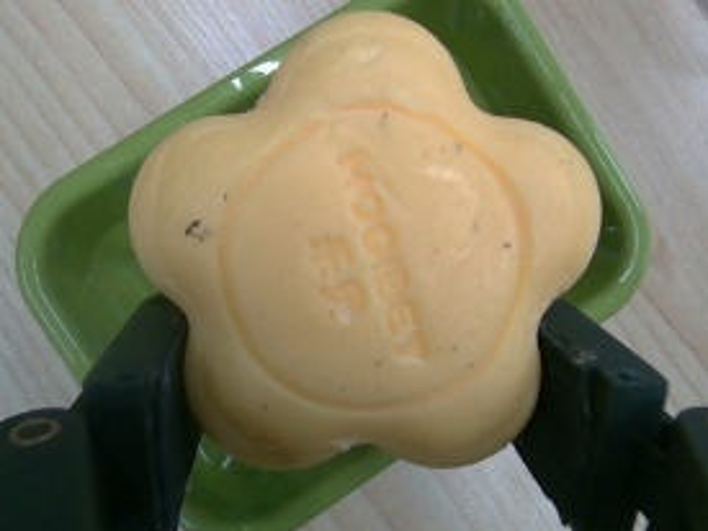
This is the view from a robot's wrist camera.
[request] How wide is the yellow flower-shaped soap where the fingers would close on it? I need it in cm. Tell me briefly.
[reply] About 6.1 centimetres across.
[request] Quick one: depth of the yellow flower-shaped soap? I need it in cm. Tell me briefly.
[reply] Around 6.6 centimetres.
